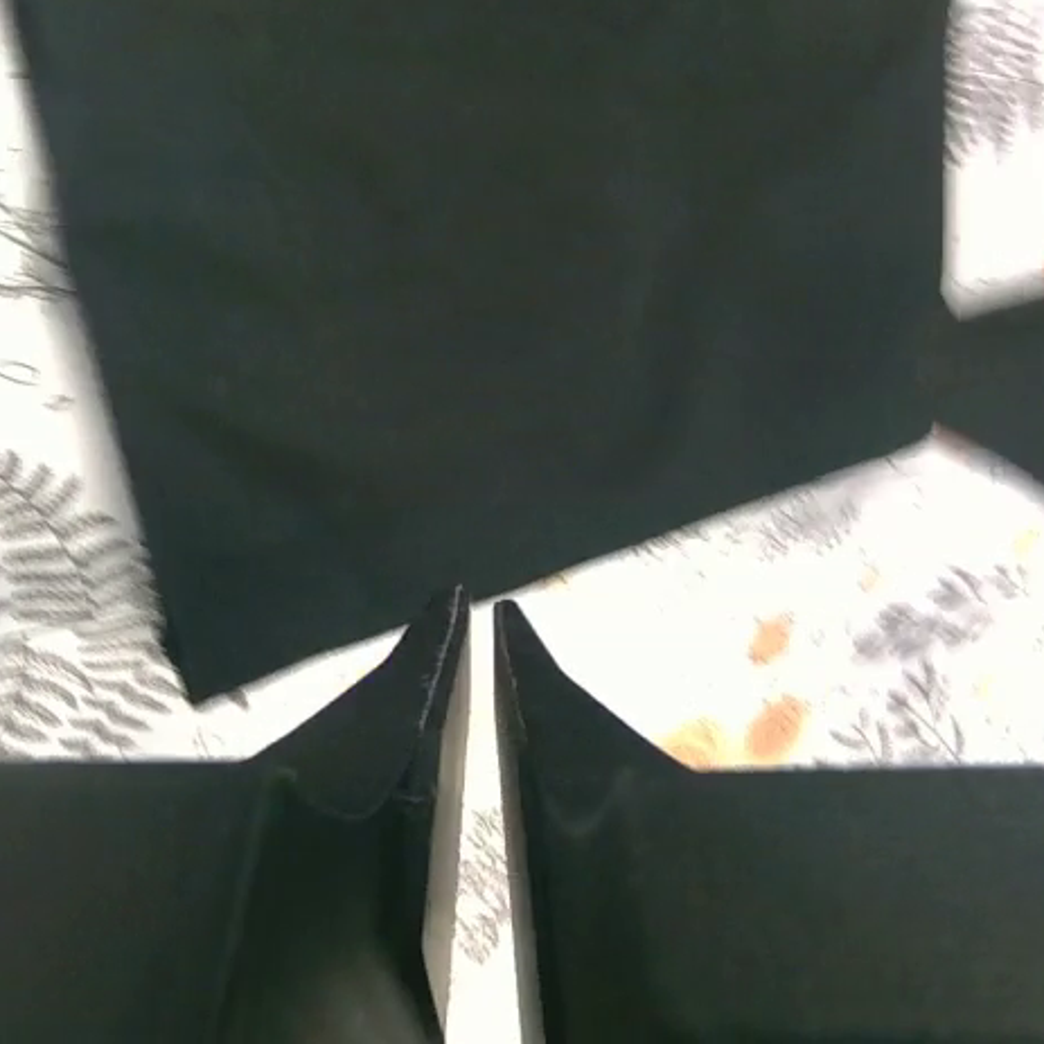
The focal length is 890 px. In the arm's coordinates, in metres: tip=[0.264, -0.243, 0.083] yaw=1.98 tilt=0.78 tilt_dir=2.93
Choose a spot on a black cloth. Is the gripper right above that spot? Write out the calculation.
Black cloth: at (488, 276)
Going straight down, the gripper lands at: (334, 521)
Offset right in the picture: about 0.037 m
Offset up in the picture: about 0.055 m
Picture right, in the arm's axes = (cos(yaw), sin(yaw)) = (cos(1.98), sin(1.98)) = (-0.398, 0.917)
Picture up, in the arm's axes = (-sin(yaw), cos(yaw)) = (-0.917, -0.398)
Move = offset right * picture right + offset up * picture up = 0.037 * (-0.398, 0.917) + 0.055 * (-0.917, -0.398) = (-0.065, 0.012) m
Target = tip + move = (0.264, -0.243) + (-0.065, 0.012) = (0.199, -0.231) m
Length of the move = sqrt((-0.065)^2 + 0.012^2) = 0.066 m
Lined up (within 0.02 m)? 0.066 >= 0.02, so no
